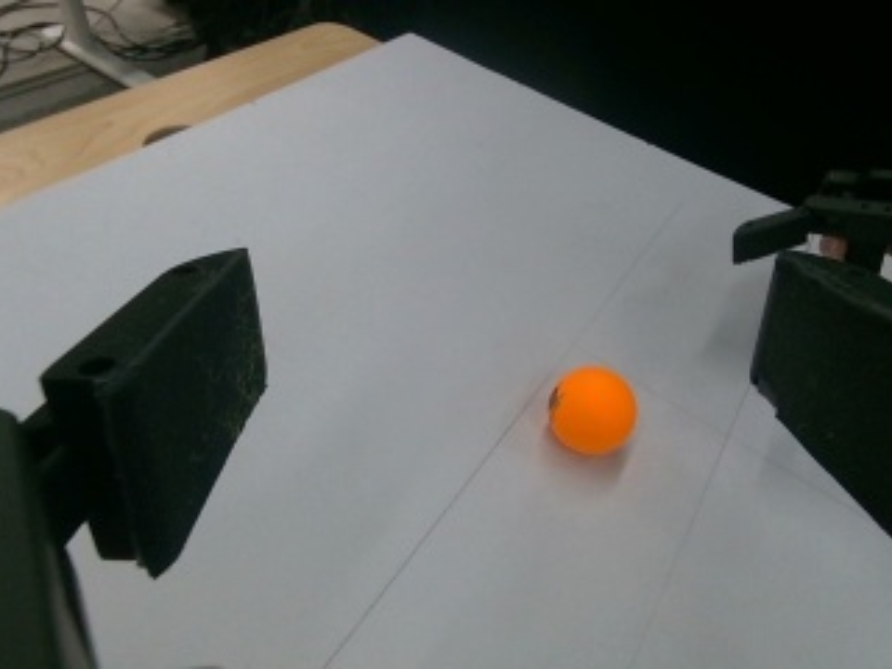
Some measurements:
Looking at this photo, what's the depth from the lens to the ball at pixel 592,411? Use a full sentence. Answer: In camera coordinates, the ball at pixel 592,411 has a depth of 0.263 m.
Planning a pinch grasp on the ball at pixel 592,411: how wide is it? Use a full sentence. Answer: A gripper closing on the ball at pixel 592,411 needs an opening of about 0.038 m.
